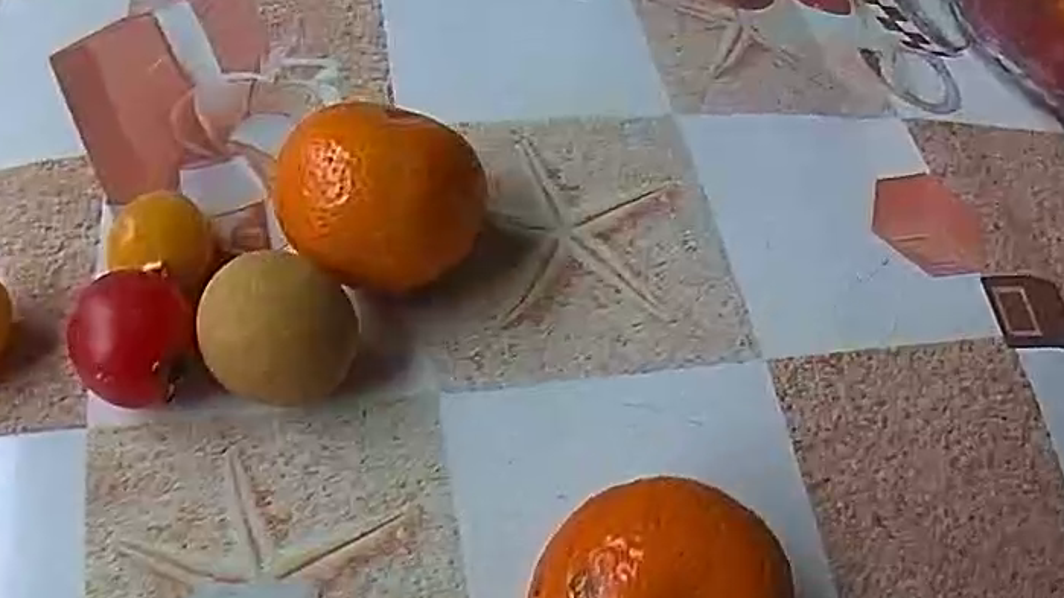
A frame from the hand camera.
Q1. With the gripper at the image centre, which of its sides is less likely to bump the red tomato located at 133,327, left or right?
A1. right

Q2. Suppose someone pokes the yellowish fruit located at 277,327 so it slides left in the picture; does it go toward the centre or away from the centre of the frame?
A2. away from the centre

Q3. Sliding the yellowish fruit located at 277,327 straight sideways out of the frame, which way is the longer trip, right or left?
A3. right

